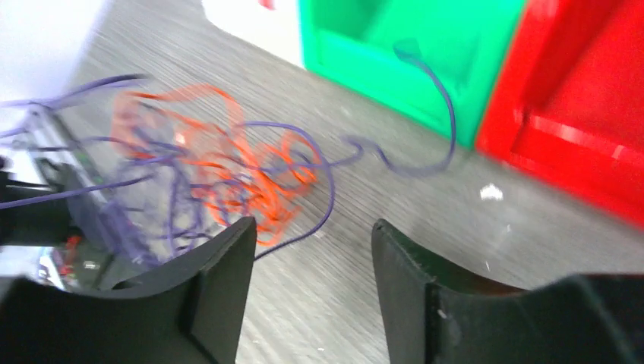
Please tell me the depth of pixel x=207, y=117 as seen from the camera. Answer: Around 30.8 cm.
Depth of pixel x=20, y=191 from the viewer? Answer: Around 34.1 cm.
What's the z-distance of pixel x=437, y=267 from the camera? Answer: Around 8.8 cm.
